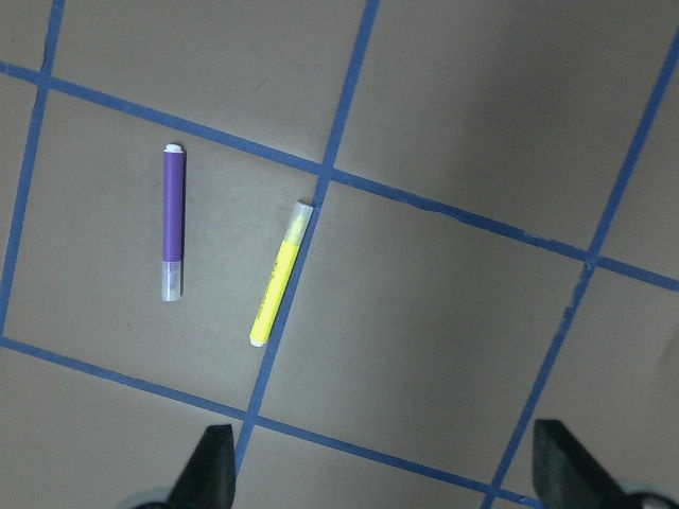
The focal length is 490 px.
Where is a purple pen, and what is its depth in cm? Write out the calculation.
Position in the image: (173, 156)
Edges: (173, 300), (174, 144)
Size in pixels = √((174 - 173)² + (300 - 144)²) = 156 px
True size ≈ 13.4 cm
Distance = focal length · true size / size in pixels = 490 · 13.4 / 156 = 42.1 cm
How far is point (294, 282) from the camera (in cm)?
43.3
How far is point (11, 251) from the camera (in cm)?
43.2
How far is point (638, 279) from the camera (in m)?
0.429
